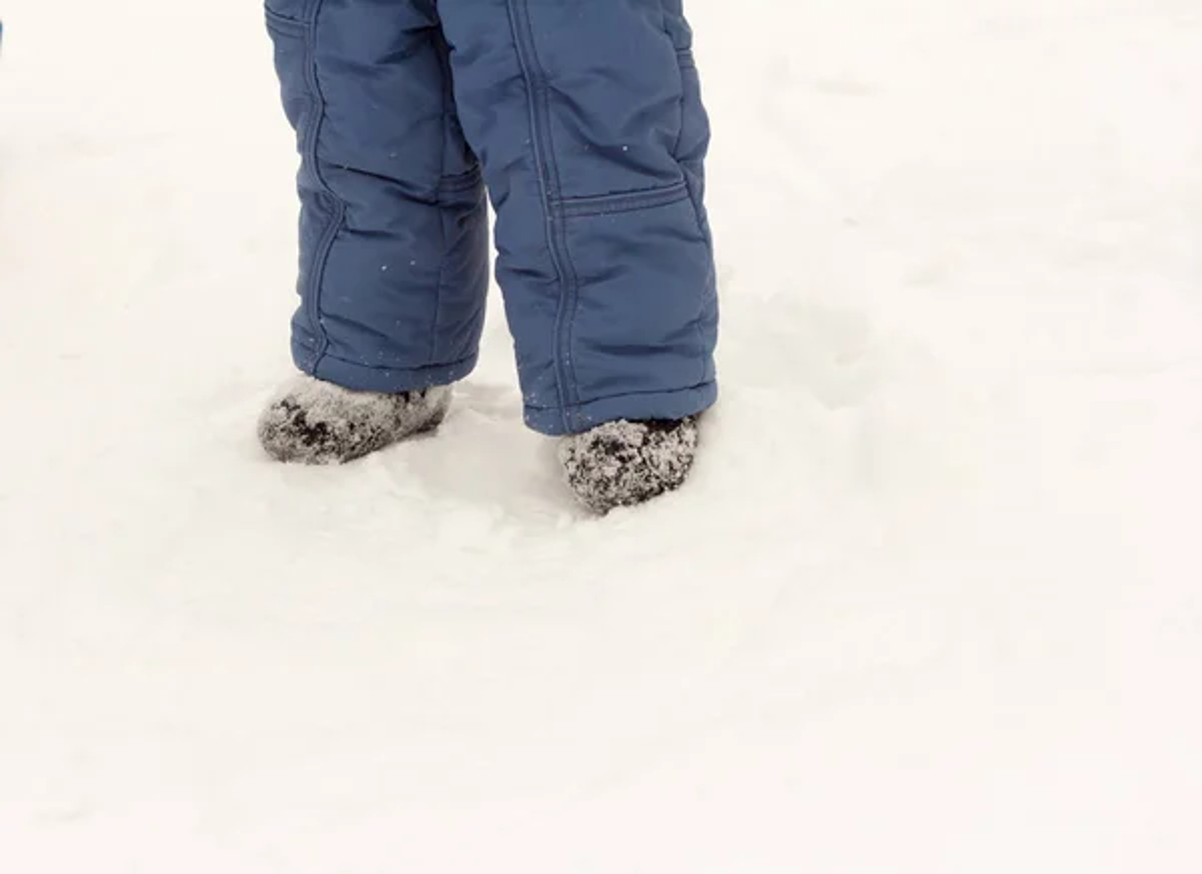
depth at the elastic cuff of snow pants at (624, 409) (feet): 5.6
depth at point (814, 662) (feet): 4.9
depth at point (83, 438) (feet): 6.0
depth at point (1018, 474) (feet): 5.4
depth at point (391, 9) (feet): 5.5
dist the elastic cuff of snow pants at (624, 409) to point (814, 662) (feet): 1.0
